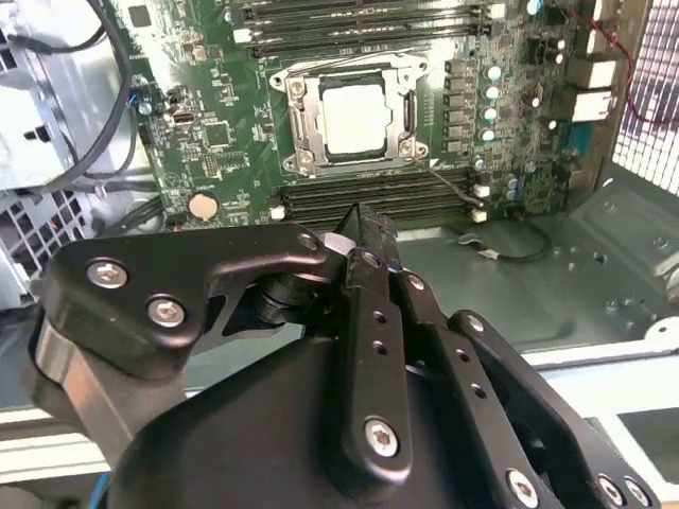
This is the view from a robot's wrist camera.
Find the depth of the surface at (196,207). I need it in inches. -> 12.1 inches
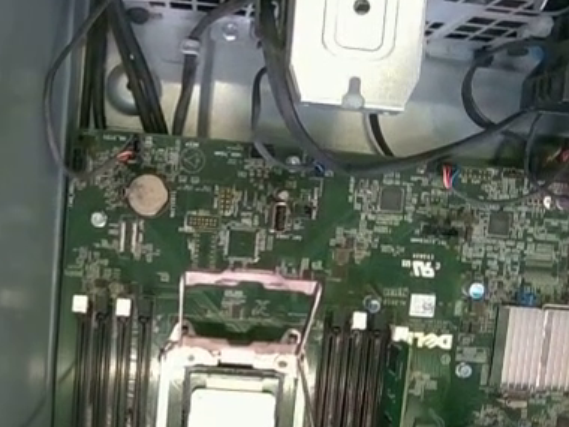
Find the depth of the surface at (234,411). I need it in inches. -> 11.7 inches
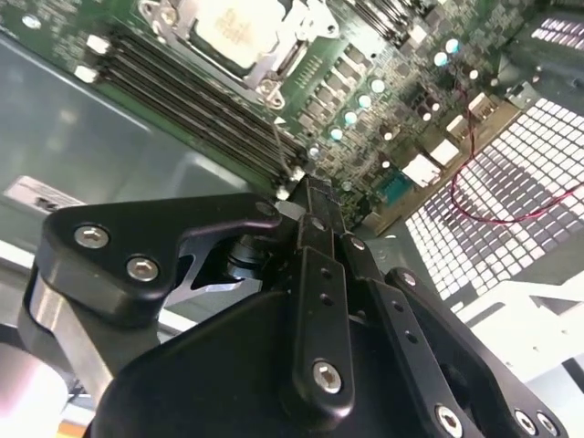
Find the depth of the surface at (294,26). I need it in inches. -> 8.5 inches
